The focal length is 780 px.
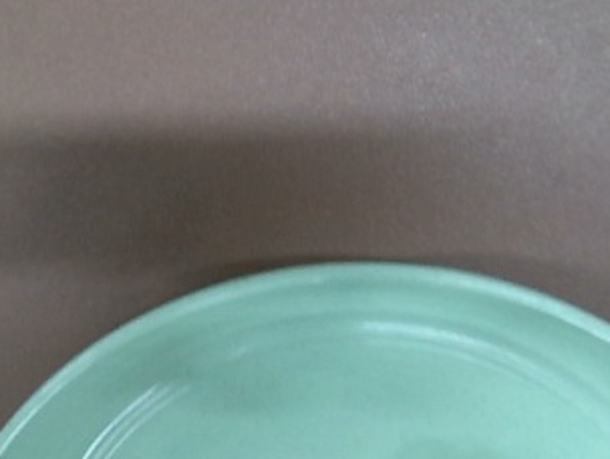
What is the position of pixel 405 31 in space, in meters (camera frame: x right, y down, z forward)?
(0.021, -0.042, 0.171)

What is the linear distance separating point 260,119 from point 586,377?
91 millimetres

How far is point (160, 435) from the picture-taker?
18.1 centimetres

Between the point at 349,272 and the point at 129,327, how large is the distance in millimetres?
45

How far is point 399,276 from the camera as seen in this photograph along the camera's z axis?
15.1cm

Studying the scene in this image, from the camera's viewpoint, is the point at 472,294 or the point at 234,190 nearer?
the point at 472,294

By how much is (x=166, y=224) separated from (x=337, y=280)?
0.047 meters

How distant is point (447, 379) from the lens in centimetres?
17.5

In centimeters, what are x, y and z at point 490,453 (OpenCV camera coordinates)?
(4.3, 5.3, 17.8)

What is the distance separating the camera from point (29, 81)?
0.578 ft

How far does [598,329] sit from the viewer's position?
14.9 cm

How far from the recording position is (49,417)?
0.539ft

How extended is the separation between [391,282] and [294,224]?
3.2 cm

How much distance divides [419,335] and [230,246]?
47 mm

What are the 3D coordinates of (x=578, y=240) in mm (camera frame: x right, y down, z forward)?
(61, 3, 174)

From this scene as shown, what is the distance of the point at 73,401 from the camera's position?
0.543 ft

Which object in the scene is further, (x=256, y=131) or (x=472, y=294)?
(x=256, y=131)

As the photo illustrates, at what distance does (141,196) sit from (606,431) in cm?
11.8

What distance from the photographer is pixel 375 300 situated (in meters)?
0.164

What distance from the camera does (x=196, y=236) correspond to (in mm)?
179

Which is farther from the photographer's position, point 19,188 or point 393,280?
point 19,188
